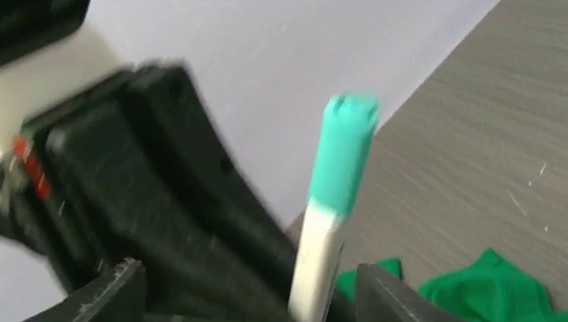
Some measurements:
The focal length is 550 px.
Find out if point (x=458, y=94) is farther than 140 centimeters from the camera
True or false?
false
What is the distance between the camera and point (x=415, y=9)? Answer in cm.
roughly 74.5 centimeters
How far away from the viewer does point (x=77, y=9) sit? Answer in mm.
roughly 174 millimeters
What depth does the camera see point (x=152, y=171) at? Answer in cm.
roughly 17.3 centimeters
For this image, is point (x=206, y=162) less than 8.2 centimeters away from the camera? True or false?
false
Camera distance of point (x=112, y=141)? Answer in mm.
roughly 166 millimeters
